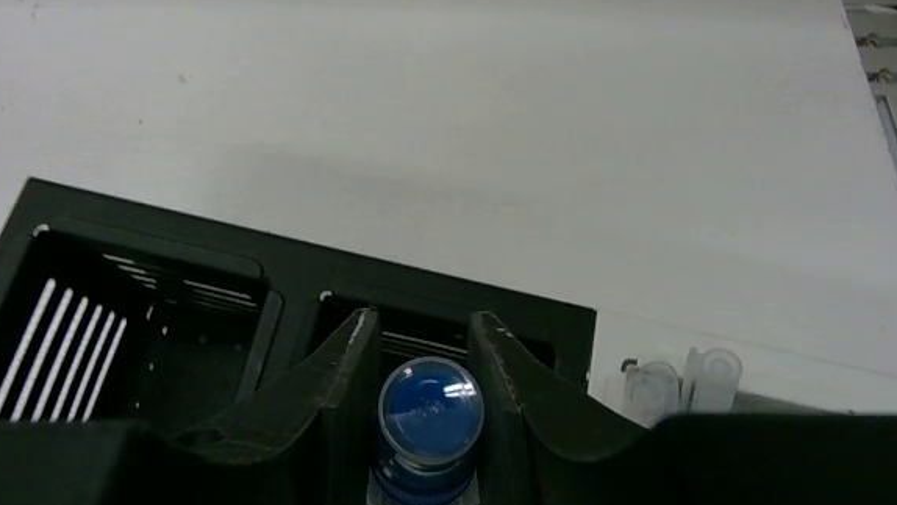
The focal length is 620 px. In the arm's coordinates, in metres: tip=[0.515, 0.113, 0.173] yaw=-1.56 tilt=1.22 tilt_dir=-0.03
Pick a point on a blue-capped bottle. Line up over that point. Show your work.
Blue-capped bottle: at (432, 411)
Where the gripper would land: (392, 400)
Error right in the image ≈ -0.001 m
Error up in the image ≈ -0.023 m
Image right, in the arm's axes = (cos(yaw), sin(yaw)) = (cos(-1.56), sin(-1.56)) = (0.011, -1.000)
Image up, in the arm's axes = (-sin(yaw), cos(yaw)) = (1.000, 0.011)
Move = error right · image right + error up · image up = -0.001 · (0.011, -1.000) + (-0.023) · (1.000, 0.011) = (-0.023, 0.001) m
New position = tip + move = (0.515, 0.113) + (-0.023, 0.001) = (0.492, 0.114) m
Length of the move = √((-0.023)² + 0.001²) = 0.023 m
Lined up to begin with (within 0.02 m)? 0.023 ≥ 0.02, so no
